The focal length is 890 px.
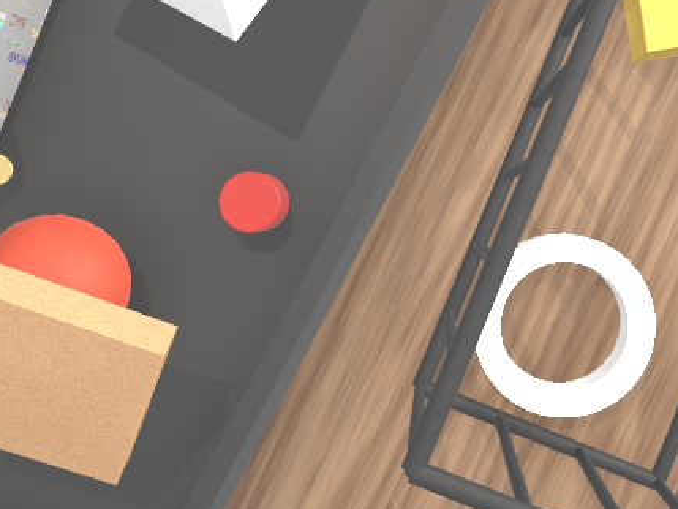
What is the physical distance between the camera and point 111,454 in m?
0.497

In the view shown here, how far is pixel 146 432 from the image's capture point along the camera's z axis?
0.565 metres

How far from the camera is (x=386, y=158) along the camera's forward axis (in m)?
0.423

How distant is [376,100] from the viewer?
1.765ft

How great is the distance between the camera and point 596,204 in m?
0.530

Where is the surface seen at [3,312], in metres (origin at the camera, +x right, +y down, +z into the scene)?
(-0.156, 0.026, 0.447)

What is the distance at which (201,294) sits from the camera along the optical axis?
0.556 m

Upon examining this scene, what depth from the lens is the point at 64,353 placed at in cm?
45.7

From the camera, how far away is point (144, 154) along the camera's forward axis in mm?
555

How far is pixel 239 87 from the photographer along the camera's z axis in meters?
0.547
